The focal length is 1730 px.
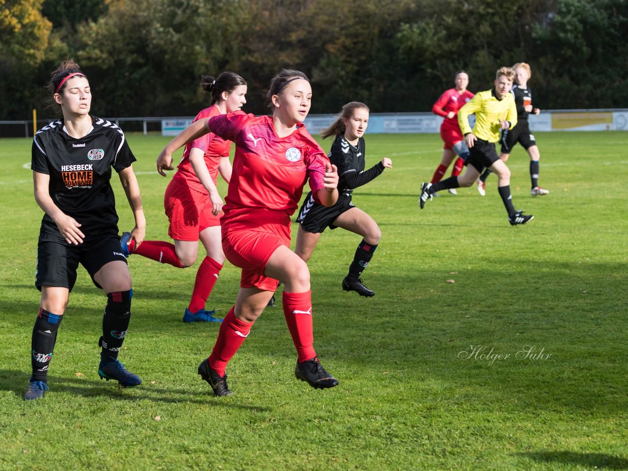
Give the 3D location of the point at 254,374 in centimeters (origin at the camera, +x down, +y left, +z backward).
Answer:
(82, 35, -1023)

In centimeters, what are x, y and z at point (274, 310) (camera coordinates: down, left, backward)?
(60, 31, -1383)

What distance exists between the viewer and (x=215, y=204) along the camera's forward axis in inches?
493

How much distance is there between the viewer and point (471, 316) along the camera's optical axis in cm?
1286

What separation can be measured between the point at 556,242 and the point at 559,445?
11908 millimetres

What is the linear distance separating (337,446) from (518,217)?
46.9 ft

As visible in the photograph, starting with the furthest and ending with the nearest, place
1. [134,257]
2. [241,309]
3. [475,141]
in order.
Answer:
[475,141]
[134,257]
[241,309]

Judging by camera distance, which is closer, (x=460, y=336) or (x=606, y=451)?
(x=606, y=451)

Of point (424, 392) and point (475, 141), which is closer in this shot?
point (424, 392)

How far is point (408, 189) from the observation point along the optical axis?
32581mm

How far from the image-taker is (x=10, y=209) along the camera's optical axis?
1091 inches

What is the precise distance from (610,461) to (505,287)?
7.54 metres

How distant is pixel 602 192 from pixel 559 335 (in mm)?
17685

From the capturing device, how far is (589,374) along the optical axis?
977 centimetres

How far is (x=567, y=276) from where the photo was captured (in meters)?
15.8

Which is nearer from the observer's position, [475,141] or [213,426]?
[213,426]

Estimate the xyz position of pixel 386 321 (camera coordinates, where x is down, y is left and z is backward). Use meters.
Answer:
(0.63, -0.54, -12.74)

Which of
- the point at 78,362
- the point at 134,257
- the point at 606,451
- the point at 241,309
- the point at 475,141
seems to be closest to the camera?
the point at 606,451

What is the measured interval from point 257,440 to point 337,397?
1.27 metres

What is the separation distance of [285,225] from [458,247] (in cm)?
1022

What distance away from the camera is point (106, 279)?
9.61 m

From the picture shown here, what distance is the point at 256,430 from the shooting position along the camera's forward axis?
329 inches

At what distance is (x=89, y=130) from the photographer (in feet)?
32.3
